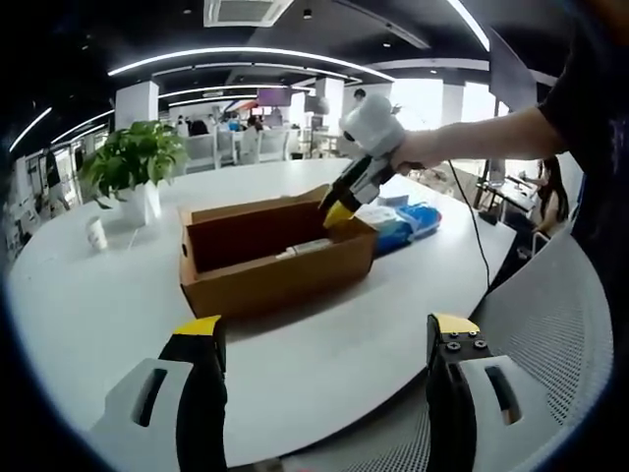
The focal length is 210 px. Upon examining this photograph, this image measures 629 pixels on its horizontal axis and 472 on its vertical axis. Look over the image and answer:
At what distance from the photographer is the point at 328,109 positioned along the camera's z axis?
3.708m

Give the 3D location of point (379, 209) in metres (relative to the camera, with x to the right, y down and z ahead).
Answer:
(0.128, -0.040, 0.457)

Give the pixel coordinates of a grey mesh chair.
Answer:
(549, 325)

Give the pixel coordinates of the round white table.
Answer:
(89, 315)

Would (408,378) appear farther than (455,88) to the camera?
No

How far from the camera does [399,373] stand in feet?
0.652

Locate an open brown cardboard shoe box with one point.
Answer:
[275,258]

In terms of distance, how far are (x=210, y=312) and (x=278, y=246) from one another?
20.7 centimetres

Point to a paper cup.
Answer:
(92,231)

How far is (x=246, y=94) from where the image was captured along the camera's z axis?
5411mm

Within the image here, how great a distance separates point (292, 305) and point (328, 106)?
13.900 feet

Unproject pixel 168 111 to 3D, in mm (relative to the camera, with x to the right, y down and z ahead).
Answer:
(-4801, -3605, 4370)

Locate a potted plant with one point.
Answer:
(134, 162)

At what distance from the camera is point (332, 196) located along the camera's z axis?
342 mm

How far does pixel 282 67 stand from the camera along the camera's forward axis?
4.405 m

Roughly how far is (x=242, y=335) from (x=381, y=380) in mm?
187

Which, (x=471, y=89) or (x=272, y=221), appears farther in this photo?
(x=471, y=89)

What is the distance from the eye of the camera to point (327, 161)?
1.241 meters

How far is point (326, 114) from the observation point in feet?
12.206

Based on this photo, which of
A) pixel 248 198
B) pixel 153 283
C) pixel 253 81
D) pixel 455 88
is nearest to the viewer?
pixel 153 283

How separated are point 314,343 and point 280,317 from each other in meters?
0.064

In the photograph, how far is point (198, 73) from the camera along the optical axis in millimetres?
3695
